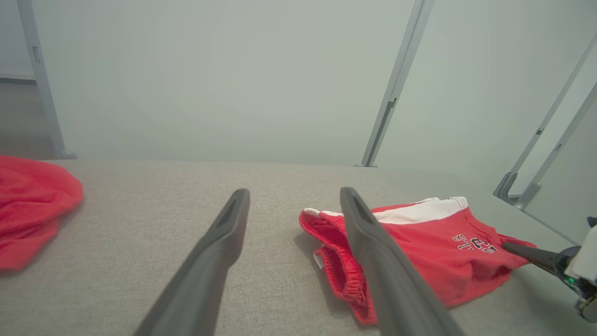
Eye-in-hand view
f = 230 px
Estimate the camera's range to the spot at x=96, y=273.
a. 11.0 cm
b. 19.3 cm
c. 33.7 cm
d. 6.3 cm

b

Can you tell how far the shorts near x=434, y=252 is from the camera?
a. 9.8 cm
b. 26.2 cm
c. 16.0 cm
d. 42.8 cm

b

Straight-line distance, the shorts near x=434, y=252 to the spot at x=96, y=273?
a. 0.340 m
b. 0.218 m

a

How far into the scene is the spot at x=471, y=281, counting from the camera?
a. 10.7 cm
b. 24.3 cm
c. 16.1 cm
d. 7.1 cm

b

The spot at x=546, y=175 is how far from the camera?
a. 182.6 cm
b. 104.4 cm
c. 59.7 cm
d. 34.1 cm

b

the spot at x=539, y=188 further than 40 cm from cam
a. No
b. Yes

b

